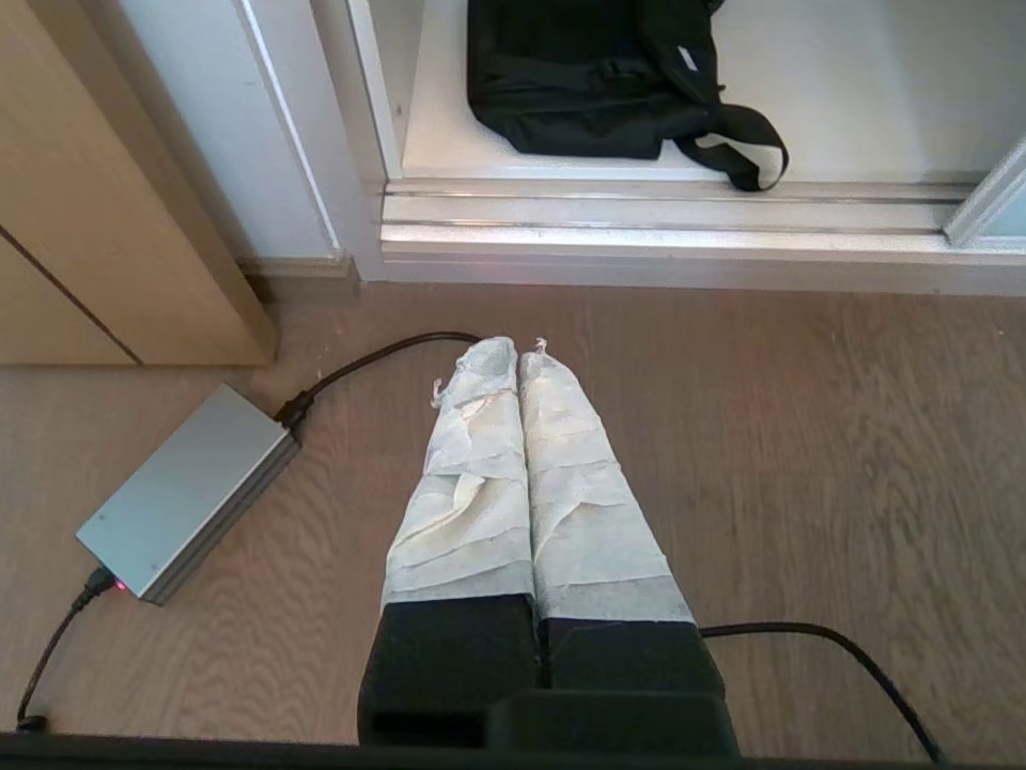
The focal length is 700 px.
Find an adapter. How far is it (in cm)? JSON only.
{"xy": [156, 527], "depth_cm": 70.2}
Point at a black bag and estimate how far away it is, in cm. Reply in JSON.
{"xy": [593, 71], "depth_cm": 76.2}
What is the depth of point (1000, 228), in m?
0.73
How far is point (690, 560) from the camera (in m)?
0.70
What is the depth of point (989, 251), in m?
0.75
